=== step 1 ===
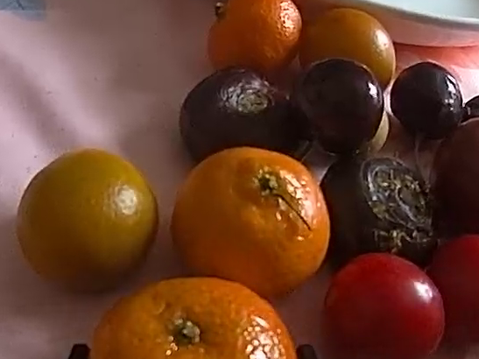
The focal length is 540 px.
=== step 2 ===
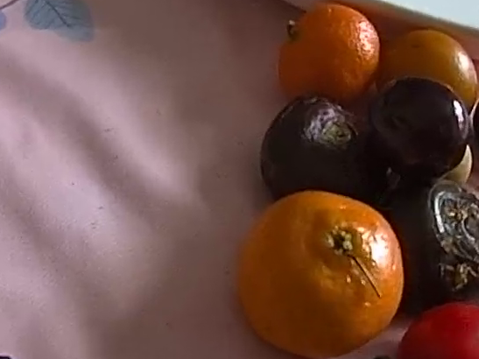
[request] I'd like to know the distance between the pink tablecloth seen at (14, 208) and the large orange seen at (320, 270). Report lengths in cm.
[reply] That's roughly 9.3 cm.
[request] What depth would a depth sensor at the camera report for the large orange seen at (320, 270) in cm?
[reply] Close to 11.2 cm.
